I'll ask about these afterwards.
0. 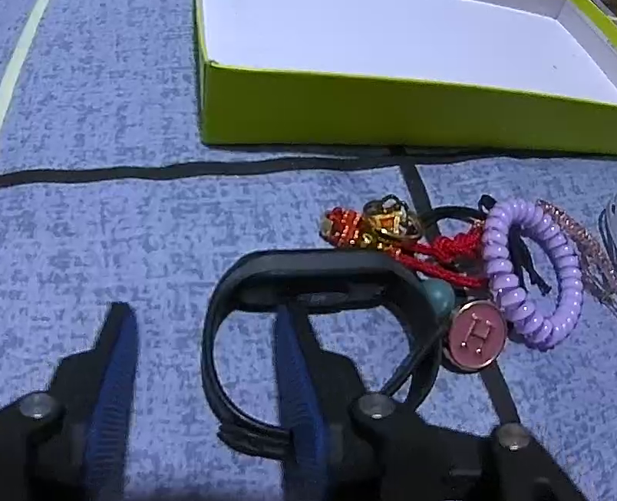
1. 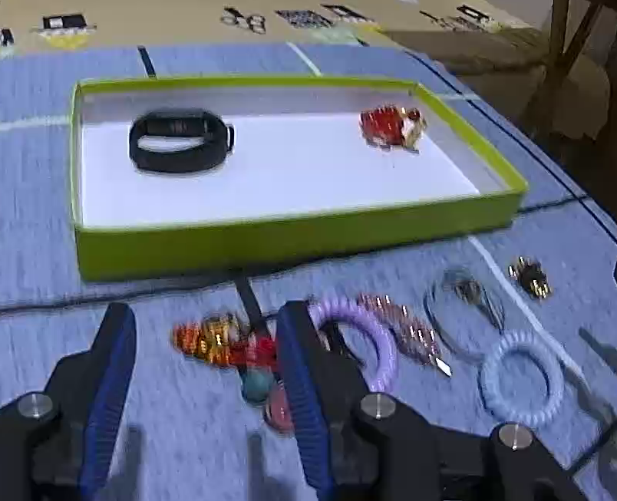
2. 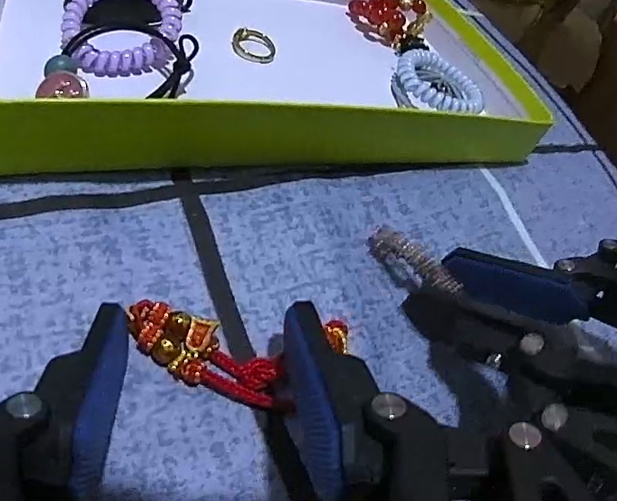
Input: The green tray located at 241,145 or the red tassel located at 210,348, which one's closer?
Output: the red tassel
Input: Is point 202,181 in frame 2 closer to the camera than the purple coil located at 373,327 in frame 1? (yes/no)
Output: yes
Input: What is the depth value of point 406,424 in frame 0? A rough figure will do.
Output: 0.08 metres
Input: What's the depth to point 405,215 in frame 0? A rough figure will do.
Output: 0.15 metres
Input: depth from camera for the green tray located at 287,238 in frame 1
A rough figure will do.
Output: 0.23 metres
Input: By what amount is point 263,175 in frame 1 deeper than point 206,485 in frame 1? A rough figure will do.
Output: 0.14 metres
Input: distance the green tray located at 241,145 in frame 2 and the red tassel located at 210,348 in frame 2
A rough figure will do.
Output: 0.07 metres
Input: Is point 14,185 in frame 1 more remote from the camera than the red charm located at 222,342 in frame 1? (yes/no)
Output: yes
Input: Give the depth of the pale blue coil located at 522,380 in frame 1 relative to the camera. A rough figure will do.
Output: 0.22 metres
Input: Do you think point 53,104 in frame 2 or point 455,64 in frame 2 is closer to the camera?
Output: point 53,104 in frame 2
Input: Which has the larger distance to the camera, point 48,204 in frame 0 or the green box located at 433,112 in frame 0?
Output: the green box located at 433,112 in frame 0
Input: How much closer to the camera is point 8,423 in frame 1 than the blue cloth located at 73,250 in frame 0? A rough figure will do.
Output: 0.06 metres
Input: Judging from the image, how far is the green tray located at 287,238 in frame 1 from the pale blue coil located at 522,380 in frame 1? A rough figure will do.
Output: 0.14 metres
